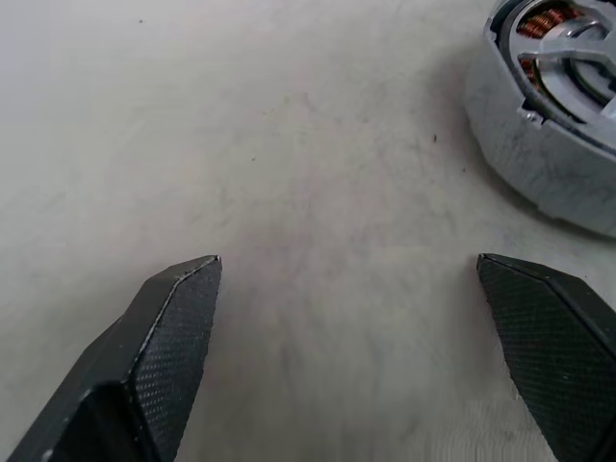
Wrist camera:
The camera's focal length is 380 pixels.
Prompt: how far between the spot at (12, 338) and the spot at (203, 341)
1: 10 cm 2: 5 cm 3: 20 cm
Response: 2: 5 cm

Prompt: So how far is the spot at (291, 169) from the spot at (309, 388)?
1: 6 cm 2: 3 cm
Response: 1: 6 cm

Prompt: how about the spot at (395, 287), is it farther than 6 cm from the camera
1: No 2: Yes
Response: 2: Yes

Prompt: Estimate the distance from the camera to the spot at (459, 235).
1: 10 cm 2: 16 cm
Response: 1: 10 cm

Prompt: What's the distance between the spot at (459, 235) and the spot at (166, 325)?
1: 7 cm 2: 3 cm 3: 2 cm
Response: 1: 7 cm

